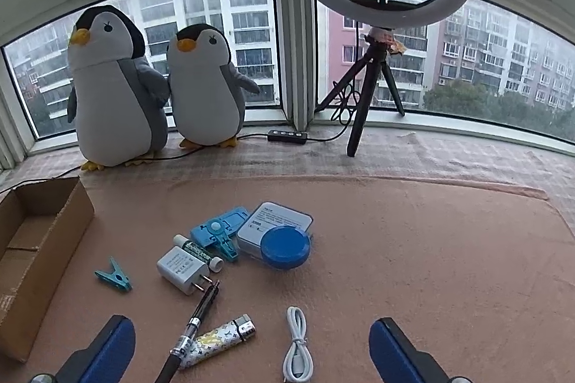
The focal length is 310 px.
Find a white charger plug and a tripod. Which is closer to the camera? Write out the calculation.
White charger plug: pixel (181, 268), depth ≈ 31.2 cm
Tripod: pixel (374, 60), depth ≈ 41.1 cm
Comparison: 31.2 < 41.1
Closer: white charger plug
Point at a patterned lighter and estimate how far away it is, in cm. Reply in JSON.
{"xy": [237, 331], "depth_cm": 27.1}
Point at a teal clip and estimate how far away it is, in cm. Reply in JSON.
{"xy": [115, 277], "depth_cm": 32.4}
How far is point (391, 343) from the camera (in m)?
0.090
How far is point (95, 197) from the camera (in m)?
0.460
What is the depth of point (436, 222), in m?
0.353
